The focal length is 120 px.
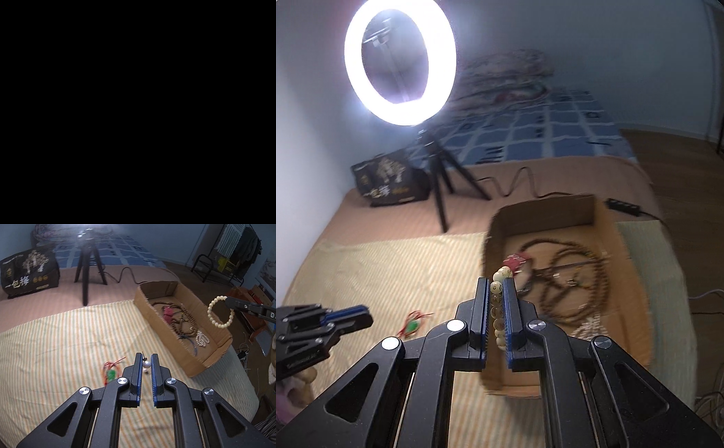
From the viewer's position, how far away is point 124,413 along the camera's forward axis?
0.593 ft

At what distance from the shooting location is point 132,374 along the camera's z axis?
91mm

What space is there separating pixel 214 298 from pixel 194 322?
1290mm

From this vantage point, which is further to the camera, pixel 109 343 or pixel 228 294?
pixel 228 294

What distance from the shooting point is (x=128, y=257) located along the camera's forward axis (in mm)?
596

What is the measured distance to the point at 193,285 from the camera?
1333 mm

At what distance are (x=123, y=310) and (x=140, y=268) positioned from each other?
305 mm

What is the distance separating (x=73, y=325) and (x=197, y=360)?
0.270 m

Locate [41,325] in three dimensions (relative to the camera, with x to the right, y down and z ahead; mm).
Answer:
(-236, -19, 228)

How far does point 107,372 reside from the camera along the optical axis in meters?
0.215

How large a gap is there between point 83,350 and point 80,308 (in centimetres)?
11.9

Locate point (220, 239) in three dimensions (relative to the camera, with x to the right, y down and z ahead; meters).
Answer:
(1.173, -1.377, 1.035)

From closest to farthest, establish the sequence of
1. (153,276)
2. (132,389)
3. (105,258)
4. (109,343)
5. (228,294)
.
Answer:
(132,389)
(109,343)
(153,276)
(105,258)
(228,294)

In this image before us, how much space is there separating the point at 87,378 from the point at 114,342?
9.7 cm

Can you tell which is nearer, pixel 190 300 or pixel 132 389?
pixel 132 389

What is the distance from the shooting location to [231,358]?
310 millimetres

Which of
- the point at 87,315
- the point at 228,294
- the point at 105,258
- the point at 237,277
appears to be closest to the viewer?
the point at 87,315

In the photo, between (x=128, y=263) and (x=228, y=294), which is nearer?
(x=128, y=263)

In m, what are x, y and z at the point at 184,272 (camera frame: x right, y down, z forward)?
(0.671, -0.931, 1.536)

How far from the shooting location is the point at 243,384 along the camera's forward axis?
260mm

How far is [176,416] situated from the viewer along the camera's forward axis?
57 mm

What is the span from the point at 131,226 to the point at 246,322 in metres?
1.894

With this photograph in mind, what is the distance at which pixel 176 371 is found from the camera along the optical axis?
0.250m
